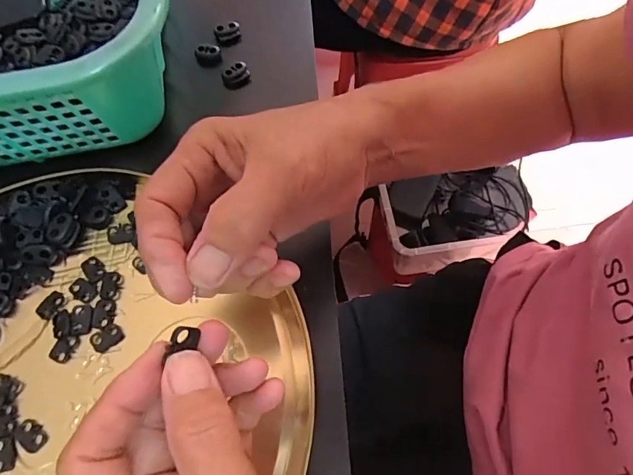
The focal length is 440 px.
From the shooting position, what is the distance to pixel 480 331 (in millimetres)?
360

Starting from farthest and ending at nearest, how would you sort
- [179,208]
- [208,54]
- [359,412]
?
[359,412]
[208,54]
[179,208]

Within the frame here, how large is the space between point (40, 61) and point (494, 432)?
1.446 feet

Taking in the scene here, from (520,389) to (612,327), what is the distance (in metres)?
0.103

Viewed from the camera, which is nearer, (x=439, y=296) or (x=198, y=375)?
(x=198, y=375)

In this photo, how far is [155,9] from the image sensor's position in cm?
24.6

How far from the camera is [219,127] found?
0.649 ft

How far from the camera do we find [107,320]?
0.900 ft

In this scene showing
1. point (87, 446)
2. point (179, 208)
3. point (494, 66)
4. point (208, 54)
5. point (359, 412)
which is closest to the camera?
point (87, 446)

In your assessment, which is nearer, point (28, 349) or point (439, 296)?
point (28, 349)

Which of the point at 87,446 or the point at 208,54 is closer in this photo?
the point at 87,446

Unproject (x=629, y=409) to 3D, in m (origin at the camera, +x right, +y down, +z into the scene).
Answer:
(0.142, 0.078, 0.200)

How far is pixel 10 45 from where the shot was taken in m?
0.354

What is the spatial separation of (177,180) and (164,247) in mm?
32

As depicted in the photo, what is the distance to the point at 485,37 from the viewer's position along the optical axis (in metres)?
0.734

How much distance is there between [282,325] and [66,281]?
145mm

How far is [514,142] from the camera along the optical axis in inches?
12.26

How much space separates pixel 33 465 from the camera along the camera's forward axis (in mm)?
241

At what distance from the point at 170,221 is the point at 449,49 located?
703 mm

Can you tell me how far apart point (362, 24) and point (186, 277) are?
67.6 cm

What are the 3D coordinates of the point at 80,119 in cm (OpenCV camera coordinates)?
(-15.1, -7.6, 28.3)

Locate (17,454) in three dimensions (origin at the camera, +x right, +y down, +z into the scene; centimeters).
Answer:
(-16.5, 12.0, 24.4)

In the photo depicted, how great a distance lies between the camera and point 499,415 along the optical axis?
309 mm
